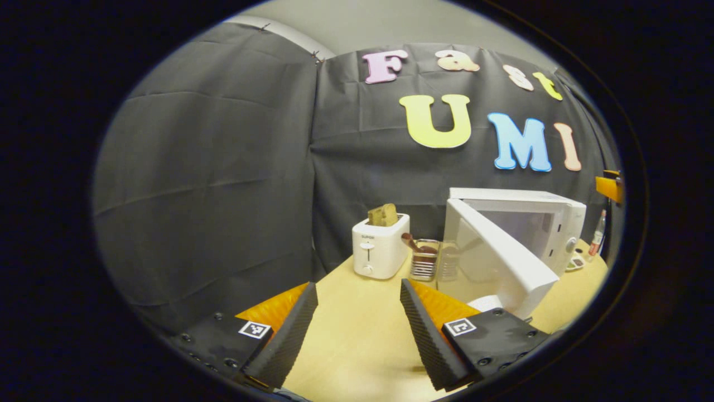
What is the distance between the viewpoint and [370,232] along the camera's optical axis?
1.617 ft

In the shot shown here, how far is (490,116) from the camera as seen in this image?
0.579 m

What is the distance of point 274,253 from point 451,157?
0.954m

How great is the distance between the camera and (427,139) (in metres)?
0.742

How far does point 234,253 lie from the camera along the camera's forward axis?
1.801 feet

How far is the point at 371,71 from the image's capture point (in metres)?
0.767

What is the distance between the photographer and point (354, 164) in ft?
2.918

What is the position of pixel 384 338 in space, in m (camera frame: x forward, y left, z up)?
(0.263, -0.054, -0.306)

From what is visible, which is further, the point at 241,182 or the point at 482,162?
the point at 482,162

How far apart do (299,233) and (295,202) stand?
0.588 feet

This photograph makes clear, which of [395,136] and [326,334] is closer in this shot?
[326,334]

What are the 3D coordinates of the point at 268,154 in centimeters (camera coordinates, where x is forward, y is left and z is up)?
(67.0, 38.4, 25.0)

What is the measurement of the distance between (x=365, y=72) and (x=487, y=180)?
0.966 m

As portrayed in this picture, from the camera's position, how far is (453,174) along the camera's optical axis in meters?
0.735

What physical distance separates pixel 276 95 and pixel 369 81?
52.6cm

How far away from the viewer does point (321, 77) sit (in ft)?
2.768

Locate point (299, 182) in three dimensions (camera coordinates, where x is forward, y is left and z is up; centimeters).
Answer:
(84.8, 28.7, 13.2)

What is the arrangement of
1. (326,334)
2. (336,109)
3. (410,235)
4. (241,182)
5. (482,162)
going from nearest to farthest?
(326,334) < (410,235) < (241,182) < (482,162) < (336,109)

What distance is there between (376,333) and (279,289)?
0.637 meters

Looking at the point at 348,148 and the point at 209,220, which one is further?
the point at 348,148

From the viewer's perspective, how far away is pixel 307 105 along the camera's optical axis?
0.819 metres

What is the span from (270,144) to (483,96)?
1.071m

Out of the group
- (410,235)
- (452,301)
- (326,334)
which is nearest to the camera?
(452,301)
